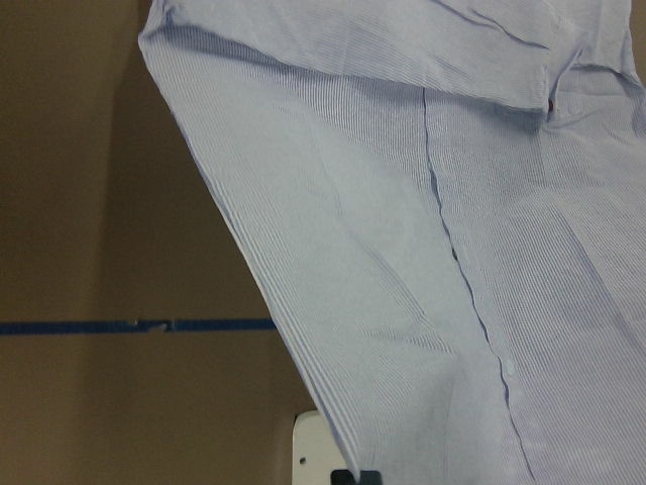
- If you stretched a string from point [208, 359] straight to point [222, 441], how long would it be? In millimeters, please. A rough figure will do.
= 72
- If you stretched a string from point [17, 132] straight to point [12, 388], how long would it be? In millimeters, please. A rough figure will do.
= 198
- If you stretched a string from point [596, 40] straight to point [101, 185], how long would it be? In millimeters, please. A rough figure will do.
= 499
